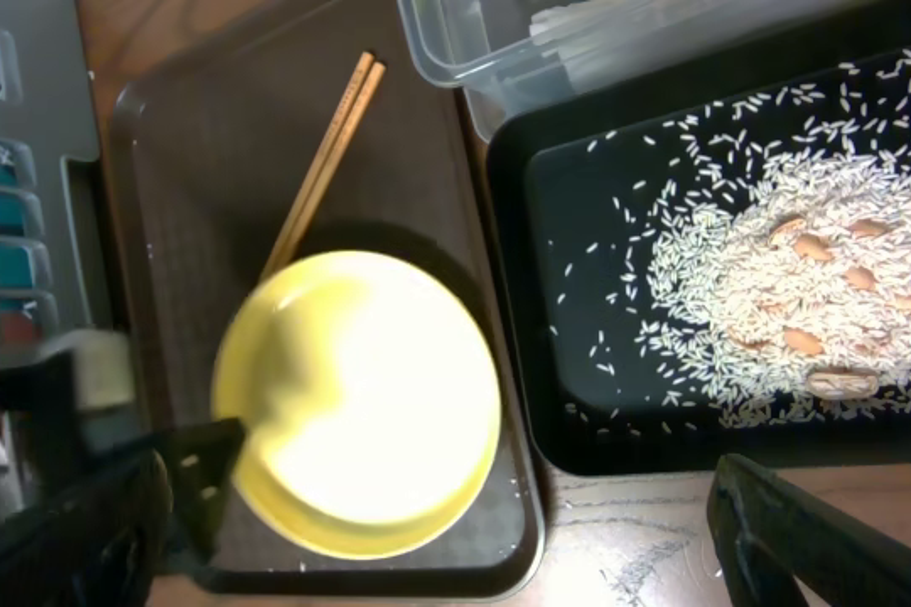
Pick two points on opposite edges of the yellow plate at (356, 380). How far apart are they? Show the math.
Actual size ≈ 19.8 cm
Edges: (314, 256), (402, 552)
Size in pixels = √((402 - 314)² + (552 - 256)²) = 309 px
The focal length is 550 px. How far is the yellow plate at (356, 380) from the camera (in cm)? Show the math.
Depth = focal length · actual size / size in pixels = 550 · 19.8 / 309 = 35.2 cm
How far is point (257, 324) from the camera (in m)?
0.383
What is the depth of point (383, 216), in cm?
36.0
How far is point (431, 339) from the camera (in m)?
0.341
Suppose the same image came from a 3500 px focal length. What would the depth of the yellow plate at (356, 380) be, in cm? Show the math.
Depth = focal length · actual size / size in pixels = 3500 · 19.8 / 309 = 224.3 cm
